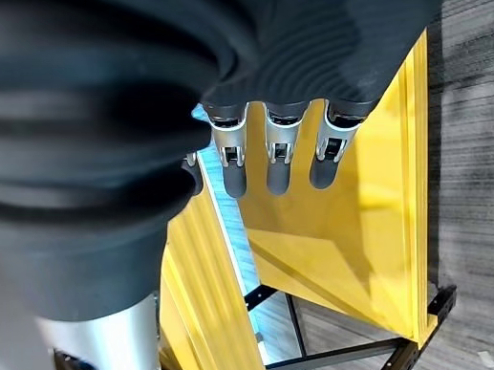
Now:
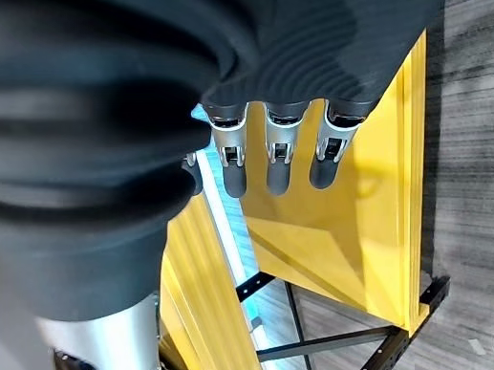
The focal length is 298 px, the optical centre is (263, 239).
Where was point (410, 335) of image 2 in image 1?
[419, 347]
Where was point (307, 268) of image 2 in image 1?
[310, 279]
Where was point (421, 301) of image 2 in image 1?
[429, 312]
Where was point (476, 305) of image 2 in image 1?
[484, 315]
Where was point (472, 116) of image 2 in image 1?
[473, 123]
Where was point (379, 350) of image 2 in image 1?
[388, 363]
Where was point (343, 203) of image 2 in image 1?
[347, 211]
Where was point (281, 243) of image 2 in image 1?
[283, 254]
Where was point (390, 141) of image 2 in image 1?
[394, 146]
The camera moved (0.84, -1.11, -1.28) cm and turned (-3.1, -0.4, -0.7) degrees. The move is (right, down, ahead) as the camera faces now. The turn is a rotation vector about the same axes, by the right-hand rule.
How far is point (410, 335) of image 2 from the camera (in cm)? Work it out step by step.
In image 1: (419, 347)
Lens distortion: small
Corrected for the turn = (419, 347) rotated by (3.1, 0.4, 0.7) degrees = (418, 331)
Parallax in x = 418 - 410 = 8 px, too small to triangulate
Depth ≈ 58.8 cm
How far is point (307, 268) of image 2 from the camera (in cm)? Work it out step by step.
In image 1: (310, 279)
Lens distortion: small
Corrected for the turn = (310, 279) rotated by (3.1, 0.4, 0.7) degrees = (311, 263)
Parallax in y = 263 - 268 = -5 px, too small to triangulate
Depth ≈ 71.8 cm
